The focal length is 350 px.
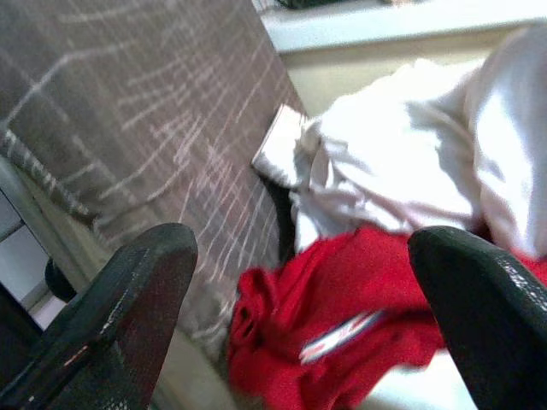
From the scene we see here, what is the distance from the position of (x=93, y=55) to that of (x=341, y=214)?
8.54 inches

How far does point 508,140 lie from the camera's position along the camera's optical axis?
25.5 cm

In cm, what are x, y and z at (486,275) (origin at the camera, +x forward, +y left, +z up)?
(6.8, -4.2, -1.4)

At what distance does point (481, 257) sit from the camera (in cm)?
7.2

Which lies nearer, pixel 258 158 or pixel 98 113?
pixel 98 113

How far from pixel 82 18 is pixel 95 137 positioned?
0.086m

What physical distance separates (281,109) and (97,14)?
228 mm

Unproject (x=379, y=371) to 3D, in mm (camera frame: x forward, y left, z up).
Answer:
(190, -57, -91)

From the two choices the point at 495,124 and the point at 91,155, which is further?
the point at 495,124

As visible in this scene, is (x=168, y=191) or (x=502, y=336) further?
(x=168, y=191)

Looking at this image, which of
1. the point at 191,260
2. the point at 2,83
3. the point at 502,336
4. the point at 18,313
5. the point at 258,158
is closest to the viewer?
the point at 502,336

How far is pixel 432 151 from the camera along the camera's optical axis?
281mm

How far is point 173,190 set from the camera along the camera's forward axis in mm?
230

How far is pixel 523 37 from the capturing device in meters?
0.247

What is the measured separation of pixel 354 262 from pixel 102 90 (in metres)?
0.188

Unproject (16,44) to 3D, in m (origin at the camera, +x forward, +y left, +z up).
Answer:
(0.173, 0.130, 0.081)

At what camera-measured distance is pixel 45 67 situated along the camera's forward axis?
0.587ft

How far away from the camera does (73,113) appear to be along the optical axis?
0.185 metres

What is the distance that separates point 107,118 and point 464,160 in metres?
0.262

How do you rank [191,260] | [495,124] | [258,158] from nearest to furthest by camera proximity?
[191,260], [495,124], [258,158]

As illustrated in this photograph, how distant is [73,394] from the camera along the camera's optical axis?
52 millimetres

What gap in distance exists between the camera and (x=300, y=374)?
0.712 feet

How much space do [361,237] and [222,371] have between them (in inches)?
5.74
